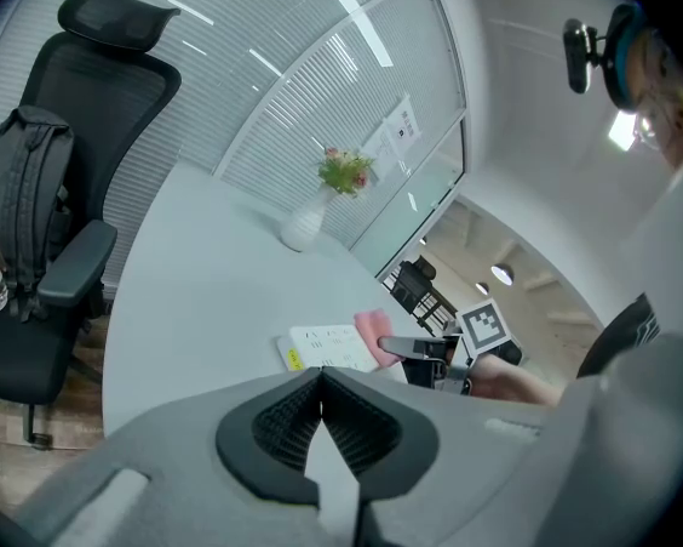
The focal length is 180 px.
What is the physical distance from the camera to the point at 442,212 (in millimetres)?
2211

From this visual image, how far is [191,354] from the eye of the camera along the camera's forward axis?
0.385 ft

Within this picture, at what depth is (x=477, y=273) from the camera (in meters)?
4.195

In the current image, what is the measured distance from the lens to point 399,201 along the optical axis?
152.1cm

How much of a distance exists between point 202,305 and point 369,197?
1.273 meters

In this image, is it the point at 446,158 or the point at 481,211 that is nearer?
the point at 446,158

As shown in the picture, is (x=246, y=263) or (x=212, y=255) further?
(x=246, y=263)

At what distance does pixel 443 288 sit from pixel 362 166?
521.6 centimetres

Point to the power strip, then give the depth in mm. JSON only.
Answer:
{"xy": [329, 347], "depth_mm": 219}

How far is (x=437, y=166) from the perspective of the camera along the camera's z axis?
162.8 cm

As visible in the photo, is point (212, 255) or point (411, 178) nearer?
point (212, 255)

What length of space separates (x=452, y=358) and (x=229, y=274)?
1.080 ft

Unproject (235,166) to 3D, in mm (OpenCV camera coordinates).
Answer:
(-421, -437, 608)

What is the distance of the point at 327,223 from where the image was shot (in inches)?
45.78

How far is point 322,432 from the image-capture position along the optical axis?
5.36 inches

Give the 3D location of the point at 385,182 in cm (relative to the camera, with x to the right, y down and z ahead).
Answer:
(32.5, -65.5, 123.6)

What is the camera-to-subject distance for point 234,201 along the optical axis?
1.625ft

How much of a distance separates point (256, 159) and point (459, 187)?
2.476 m
